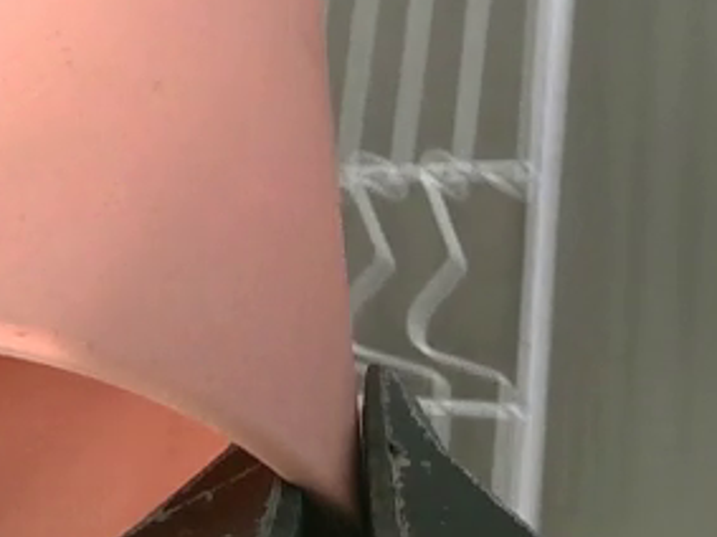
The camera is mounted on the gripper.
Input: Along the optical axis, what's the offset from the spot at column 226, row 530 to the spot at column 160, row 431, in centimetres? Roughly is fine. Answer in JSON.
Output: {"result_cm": 8}
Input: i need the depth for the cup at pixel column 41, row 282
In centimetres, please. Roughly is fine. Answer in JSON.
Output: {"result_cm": 9}
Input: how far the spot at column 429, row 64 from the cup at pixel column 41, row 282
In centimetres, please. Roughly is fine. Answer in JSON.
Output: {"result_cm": 44}
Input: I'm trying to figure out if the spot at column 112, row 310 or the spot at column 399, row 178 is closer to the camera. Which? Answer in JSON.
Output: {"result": "spot at column 112, row 310"}
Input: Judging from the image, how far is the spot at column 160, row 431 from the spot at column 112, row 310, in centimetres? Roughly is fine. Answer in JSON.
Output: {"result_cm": 7}
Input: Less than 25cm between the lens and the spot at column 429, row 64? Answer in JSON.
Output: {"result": false}
